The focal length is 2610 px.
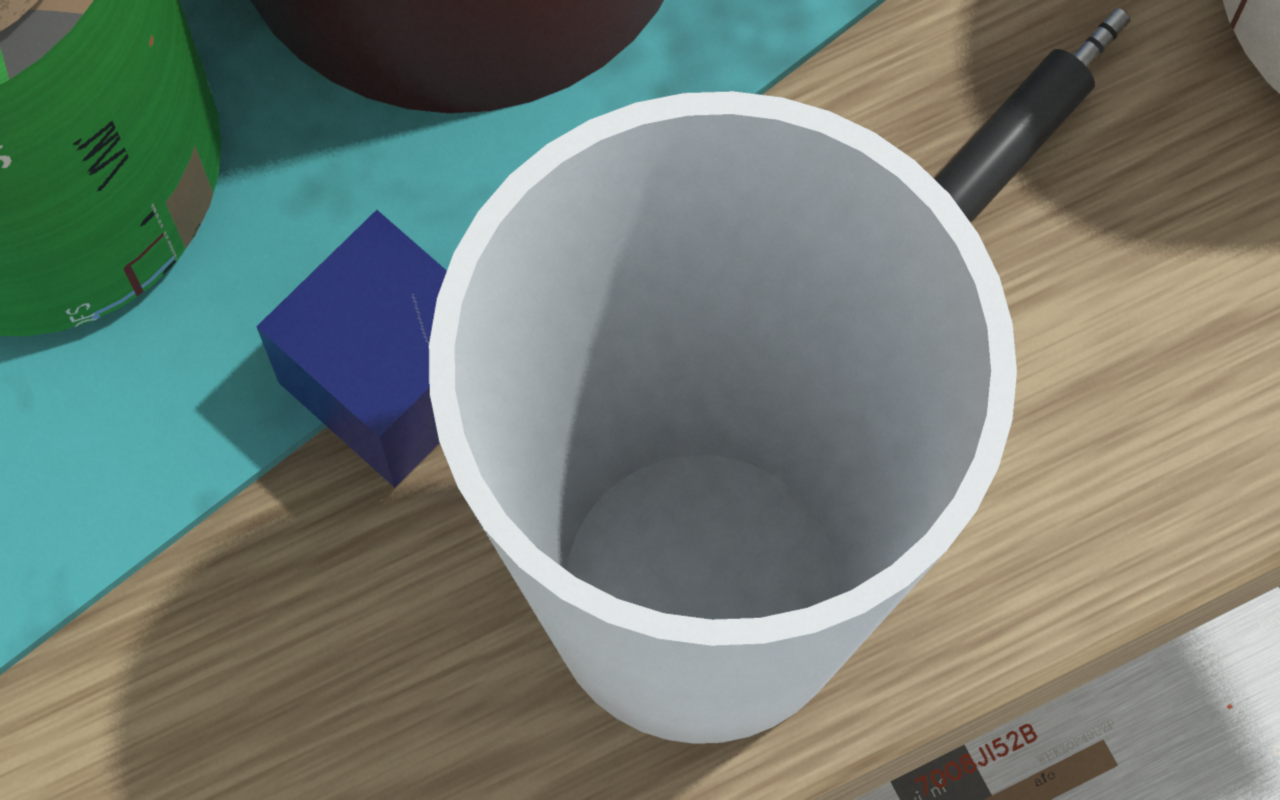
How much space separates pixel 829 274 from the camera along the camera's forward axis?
0.348 metres

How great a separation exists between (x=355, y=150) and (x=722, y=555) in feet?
0.303

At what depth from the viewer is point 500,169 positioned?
43.2cm

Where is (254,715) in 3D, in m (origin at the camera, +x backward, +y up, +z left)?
(-0.406, -0.049, 0.060)

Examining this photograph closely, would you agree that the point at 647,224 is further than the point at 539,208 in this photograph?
Yes

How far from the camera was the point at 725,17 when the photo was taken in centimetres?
44.1

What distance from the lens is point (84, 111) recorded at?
1.184 feet

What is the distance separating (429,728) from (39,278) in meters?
0.091

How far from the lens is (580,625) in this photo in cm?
31.4

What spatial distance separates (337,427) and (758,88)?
9.2 cm

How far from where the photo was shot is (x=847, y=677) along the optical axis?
408mm

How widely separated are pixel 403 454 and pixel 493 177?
0.054 meters

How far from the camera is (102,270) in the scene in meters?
0.403

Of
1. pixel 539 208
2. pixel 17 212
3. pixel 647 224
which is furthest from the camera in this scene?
pixel 17 212

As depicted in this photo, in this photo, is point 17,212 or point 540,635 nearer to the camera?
point 17,212

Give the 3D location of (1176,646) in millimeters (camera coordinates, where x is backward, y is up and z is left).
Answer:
(-1116, -105, -230)

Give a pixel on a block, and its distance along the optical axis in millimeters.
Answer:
(364,345), 394 millimeters

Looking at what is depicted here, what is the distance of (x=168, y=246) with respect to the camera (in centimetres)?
41.4
